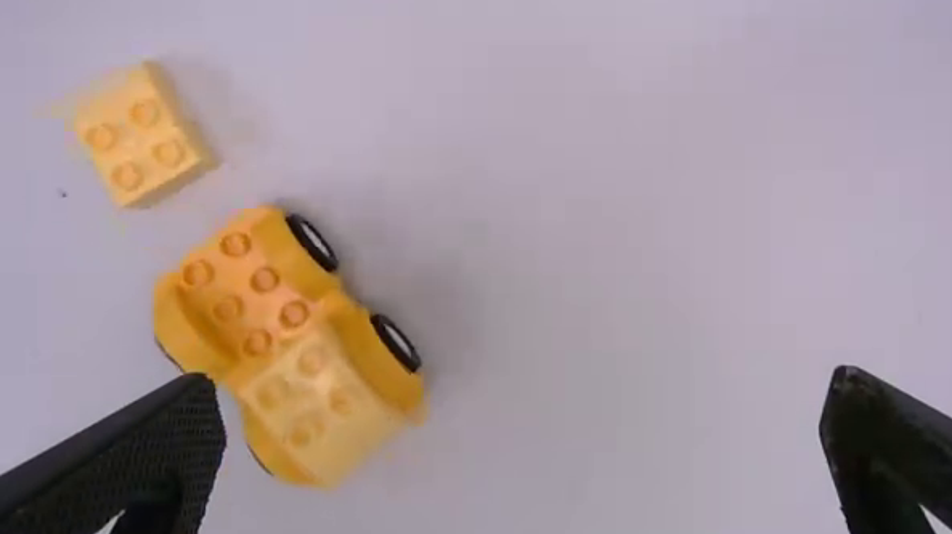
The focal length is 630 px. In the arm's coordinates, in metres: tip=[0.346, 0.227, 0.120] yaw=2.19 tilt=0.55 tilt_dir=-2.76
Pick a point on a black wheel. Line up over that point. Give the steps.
Black wheel: at (315, 246)
Going straight down, the gripper lands at: (465, 296)
Gap right in the image ≈ -0.054 m
Gap up in the image ≈ 0.021 m
Image right, in the arm's axes = (cos(yaw), sin(yaw)) = (cos(2.19), sin(2.19)) = (-0.580, 0.814)
Image up, in the arm's axes = (-sin(yaw), cos(yaw)) = (-0.814, -0.580)
Move = gap right × image right + gap up × image up = -0.054 × (-0.580, 0.814) + 0.021 × (-0.814, -0.580) = (0.014, -0.056) m
New position = tip + move = (0.346, 0.227) + (0.014, -0.056) = (0.360, 0.171) m
Distance to move = √(0.014² + (-0.056)²) = 0.058 m
Lined up already (within 0.02 m)? 0.058 ≥ 0.02, so no
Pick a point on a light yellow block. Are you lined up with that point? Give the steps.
Light yellow block: at (145, 146)
Going straight down, the gripper lands at: (465, 296)
Gap right in the image ≈ -0.111 m
Gap up in the image ≈ 0.056 m
Image right, in the arm's axes = (cos(yaw), sin(yaw)) = (cos(2.19), sin(2.19)) = (-0.580, 0.814)
Image up, in the arm's axes = (-sin(yaw), cos(yaw)) = (-0.814, -0.580)
Move = gap right × image right + gap up × image up = -0.111 × (-0.580, 0.814) + 0.056 × (-0.814, -0.580) = (0.019, -0.123) m
New position = tip + move = (0.346, 0.227) + (0.019, -0.123) = (0.365, 0.104) m
Distance to move = √(0.019² + (-0.123)²) = 0.124 m
Lined up (within 0.02 m)? 0.124 ≥ 0.02, so no
